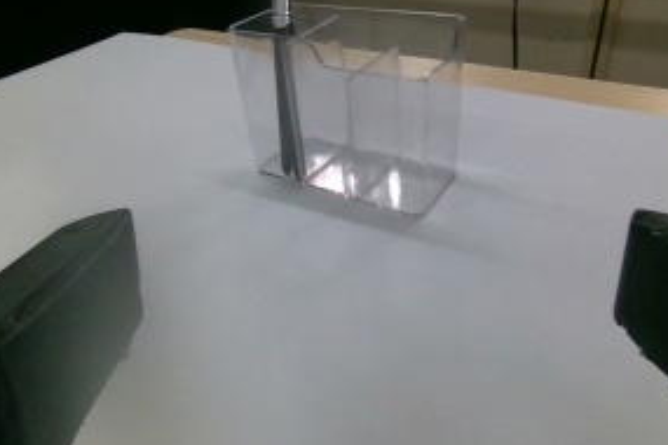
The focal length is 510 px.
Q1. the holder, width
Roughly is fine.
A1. Close to 131 mm.

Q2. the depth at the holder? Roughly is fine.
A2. That's 276 mm.

